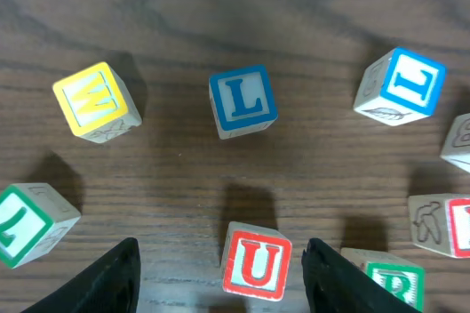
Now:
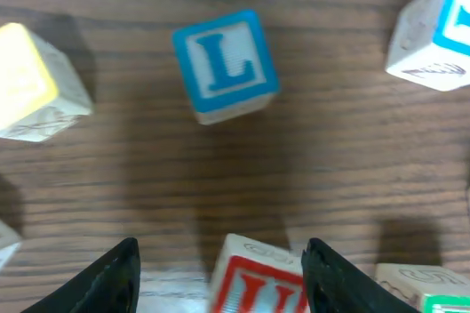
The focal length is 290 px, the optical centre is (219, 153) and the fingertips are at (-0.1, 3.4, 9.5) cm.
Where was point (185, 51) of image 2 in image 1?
[217, 89]
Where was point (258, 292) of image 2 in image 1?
[255, 253]
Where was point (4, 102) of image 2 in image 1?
[92, 114]
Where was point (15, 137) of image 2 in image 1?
[90, 139]
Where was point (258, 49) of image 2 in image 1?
[266, 91]
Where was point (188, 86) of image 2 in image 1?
[218, 112]
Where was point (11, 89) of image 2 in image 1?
[98, 106]
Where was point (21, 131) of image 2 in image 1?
[96, 134]
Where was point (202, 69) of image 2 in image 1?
[228, 102]
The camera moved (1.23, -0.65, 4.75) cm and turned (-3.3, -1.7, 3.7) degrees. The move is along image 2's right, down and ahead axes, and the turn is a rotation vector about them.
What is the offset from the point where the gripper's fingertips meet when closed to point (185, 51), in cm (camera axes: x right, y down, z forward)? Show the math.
Match in image 1: (217, 89)
Lens distortion: small
With the camera's turn undone = (217, 89) rotated by (3.3, 1.7, -3.7) degrees = (221, 71)
Shift in x = 221 - 185 = 36 px
Pixels from centre = 221 - 219 = 2 px
Depth = (focal length * move right - pixels from centre * move ahead) / shift = (290 * 1.23 - 2 * 4.75) / 36 = (356.7 - 9.5) / 36 = 347.2 / 36 = 9.6 cm
Right of the camera = (x - centre x) * depth / focal length = (185 - 219) * 9.6 / 290 = -1.1 cm
Down from the camera = (y - centre y) * depth / focal length = (51 - 153) * 9.6 / 290 = -3.4 cm
Offset = (right, down, depth) - fingertips = (-1.1, -3.4, 9.6) - (-0.1, 3.4, 9.5) = (-1.0, -6.8, 0.1) cm
Is that point where the fingertips would close? no
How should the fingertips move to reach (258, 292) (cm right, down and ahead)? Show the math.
Match in image 1: (255, 253)
Lens distortion: small
With the camera's turn undone = (255, 253) rotated by (3.3, 1.7, -3.7) degrees = (269, 232)
Shift in y = 232 - 292 = -60 px
Pixels from centre = 232 - 153 = 79 px
Depth = (focal length * move down - pixels from centre * move ahead) / shift = (290 * (-0.65) - 79 * 4.75) / (-60) = (-188.5 - 375.25) / (-60) = -563.75 / (-60) = 9.4 cm
Right of the camera = (x - centre x) * depth / focal length = (258 - 219) * 9.4 / 290 = 1.3 cm
Down from the camera = (y - centre y) * depth / focal length = (292 - 153) * 9.4 / 290 = 4.5 cm
Offset = (right, down, depth) - fingertips = (1.3, 4.5, 9.4) - (-0.1, 3.4, 9.5) = (1.4, 1.1, -0.1) cm
Is that point where the fingertips would close? yes
